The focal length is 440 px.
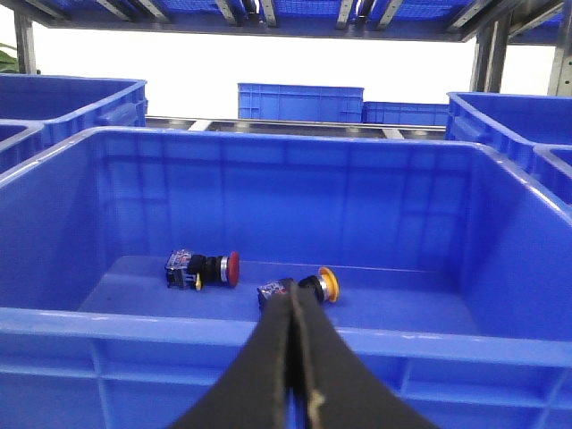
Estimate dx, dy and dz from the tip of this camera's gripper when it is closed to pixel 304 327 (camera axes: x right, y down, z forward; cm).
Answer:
(0.1, -0.6, -2.5)

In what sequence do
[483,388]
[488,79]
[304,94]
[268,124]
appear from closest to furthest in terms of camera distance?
[483,388] < [268,124] < [304,94] < [488,79]

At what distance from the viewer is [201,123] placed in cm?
111.8

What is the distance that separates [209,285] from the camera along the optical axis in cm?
49.3

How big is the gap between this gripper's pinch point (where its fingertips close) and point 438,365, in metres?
0.11

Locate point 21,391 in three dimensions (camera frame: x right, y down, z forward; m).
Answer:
(-0.127, 0.090, 0.214)

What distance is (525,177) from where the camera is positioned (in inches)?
15.00

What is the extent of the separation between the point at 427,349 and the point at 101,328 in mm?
139

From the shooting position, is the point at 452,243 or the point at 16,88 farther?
the point at 16,88

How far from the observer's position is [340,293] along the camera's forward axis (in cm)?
48.7

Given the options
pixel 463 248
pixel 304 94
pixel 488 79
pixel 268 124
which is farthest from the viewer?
pixel 488 79

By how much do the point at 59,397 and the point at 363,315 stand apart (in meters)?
0.31

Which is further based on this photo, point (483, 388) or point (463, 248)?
point (463, 248)

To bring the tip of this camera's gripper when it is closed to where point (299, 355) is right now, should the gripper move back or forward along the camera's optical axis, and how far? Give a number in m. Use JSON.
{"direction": "back", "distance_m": 0.029}

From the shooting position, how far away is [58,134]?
0.51m

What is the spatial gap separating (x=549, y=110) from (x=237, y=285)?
0.64 meters

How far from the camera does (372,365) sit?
0.19 meters

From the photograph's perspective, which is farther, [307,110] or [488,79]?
[488,79]

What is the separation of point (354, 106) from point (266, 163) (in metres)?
1.08

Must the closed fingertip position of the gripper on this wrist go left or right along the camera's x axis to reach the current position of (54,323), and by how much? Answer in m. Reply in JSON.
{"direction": "left", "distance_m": 0.103}

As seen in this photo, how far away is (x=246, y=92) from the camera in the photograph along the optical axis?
1.50 metres

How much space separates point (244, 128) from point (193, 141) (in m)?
0.68

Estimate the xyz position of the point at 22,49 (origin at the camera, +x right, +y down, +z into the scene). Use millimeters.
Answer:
(-1155, -686, 1967)

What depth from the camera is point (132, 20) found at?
2.04 m

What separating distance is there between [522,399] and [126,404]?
0.18m

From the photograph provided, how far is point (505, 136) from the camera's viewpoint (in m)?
0.53

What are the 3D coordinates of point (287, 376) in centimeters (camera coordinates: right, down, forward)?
(0.1, 3.2, 8.1)
